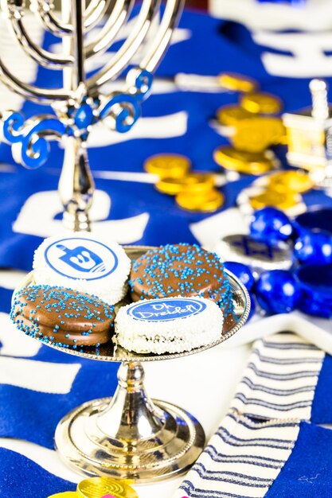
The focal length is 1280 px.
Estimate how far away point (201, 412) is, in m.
0.64
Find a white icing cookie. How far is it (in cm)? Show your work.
Pixel: (169, 324)
Edges: (115, 328), (223, 320)
Apparent size = sqrt((223 - 115)**2 + (328 - 320)**2) = 108 px
Real size ~ 4.6 cm
Distance = focal length * real size / apparent size = 1280 * 4.6 / 108 = 54.5 cm
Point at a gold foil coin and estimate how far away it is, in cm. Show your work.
Pixel: (105, 488)
Edges: (77, 487), (135, 492)
Apparent size = sqrt((135 - 77)**2 + (492 - 487)**2) = 58 px
Real size ~ 2.5 cm
Distance = focal length * real size / apparent size = 1280 * 2.5 / 58 = 55.2 cm
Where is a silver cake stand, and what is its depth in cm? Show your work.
Pixel: (134, 414)
Edges: (91, 475), (233, 276)
Apparent size = sqrt((233 - 91)**2 + (475 - 276)**2) = 244 px
Real size ~ 11.4 cm
Distance = focal length * real size / apparent size = 1280 * 11.4 / 244 = 59.8 cm
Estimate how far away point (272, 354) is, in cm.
68.9
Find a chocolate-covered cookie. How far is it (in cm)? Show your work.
Pixel: (63, 316)
Edges: (13, 305), (112, 326)
Apparent size = sqrt((112 - 13)**2 + (326 - 305)**2) = 101 px
Real size ~ 4.4 cm
Distance = focal length * real size / apparent size = 1280 * 4.4 / 101 = 55.8 cm
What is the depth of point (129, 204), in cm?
84.9
